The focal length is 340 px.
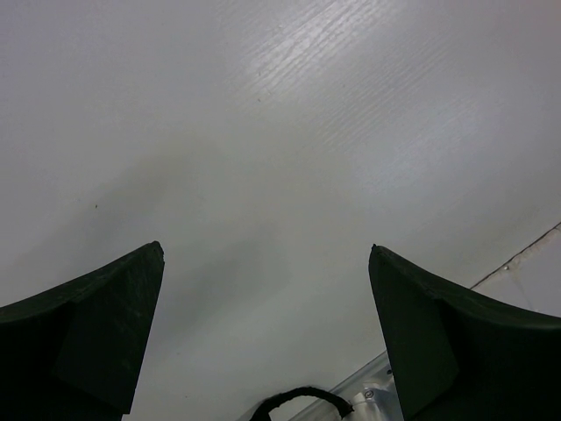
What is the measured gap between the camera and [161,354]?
1.072 ft

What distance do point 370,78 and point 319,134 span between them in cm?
6.3

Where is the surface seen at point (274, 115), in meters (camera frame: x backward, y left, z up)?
(-0.285, 0.007, 0.079)

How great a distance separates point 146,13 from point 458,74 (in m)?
0.26

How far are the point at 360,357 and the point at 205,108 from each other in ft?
0.95

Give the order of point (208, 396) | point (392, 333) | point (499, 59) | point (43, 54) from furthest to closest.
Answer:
point (208, 396), point (499, 59), point (43, 54), point (392, 333)

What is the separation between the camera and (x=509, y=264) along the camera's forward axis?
1.171 feet

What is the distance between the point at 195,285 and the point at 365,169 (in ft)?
0.61

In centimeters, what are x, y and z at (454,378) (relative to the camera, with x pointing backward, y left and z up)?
(-7.7, -3.9, -3.8)

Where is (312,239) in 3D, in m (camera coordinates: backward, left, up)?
(-0.318, -0.026, -0.026)

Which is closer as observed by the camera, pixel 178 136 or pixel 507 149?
pixel 178 136

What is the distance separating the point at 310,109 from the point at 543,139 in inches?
9.16

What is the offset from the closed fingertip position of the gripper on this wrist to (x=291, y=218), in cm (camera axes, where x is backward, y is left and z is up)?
(-16.1, -1.4, 1.1)

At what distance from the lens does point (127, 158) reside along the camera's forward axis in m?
0.28

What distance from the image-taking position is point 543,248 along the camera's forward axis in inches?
14.07

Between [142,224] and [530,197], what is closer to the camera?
[142,224]

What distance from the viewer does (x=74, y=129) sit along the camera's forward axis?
0.861ft

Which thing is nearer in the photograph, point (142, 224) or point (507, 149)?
point (142, 224)

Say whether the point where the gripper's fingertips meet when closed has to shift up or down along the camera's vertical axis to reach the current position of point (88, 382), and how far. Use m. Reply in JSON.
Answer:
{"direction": "down", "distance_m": 0.027}

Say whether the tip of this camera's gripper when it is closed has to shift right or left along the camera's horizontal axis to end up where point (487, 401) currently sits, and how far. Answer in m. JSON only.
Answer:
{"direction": "right", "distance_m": 0.048}

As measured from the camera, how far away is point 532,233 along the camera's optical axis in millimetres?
354

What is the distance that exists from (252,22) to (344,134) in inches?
4.54

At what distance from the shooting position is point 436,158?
316 mm

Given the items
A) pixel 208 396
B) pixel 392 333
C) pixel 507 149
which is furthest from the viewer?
pixel 208 396

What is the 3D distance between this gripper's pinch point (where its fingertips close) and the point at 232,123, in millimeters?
164

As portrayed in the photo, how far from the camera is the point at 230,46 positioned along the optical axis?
26.6 centimetres

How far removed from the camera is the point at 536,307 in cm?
37.5
